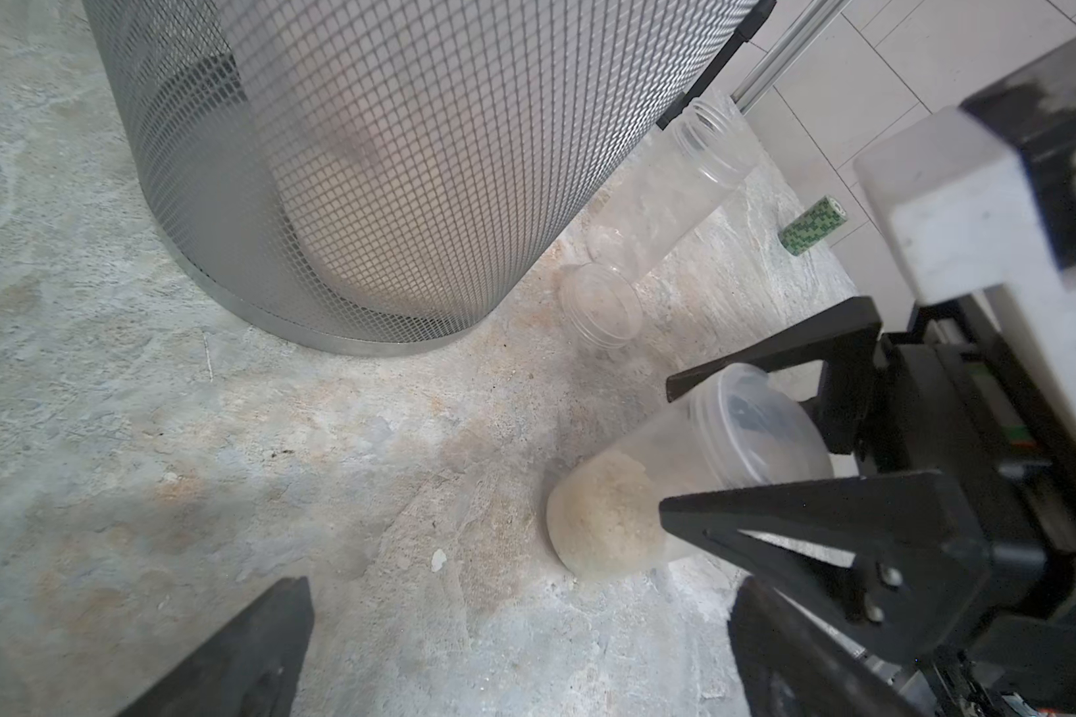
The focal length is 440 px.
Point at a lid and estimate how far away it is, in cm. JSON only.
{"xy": [596, 293], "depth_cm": 34.0}
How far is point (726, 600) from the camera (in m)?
0.27
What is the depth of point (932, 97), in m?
0.64
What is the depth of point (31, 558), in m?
0.14
